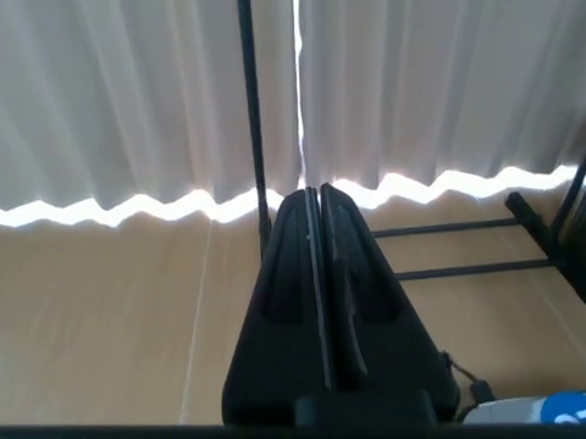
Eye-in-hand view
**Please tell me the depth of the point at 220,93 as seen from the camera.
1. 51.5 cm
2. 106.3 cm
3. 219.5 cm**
2

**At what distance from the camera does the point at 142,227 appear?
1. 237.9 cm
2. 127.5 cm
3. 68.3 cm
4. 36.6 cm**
2

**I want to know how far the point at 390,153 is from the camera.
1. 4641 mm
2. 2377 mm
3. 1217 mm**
3

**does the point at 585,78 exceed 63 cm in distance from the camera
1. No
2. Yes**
2

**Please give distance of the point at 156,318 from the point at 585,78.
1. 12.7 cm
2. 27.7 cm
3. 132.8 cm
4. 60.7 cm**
3

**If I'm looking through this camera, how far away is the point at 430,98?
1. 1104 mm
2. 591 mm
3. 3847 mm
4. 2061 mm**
1

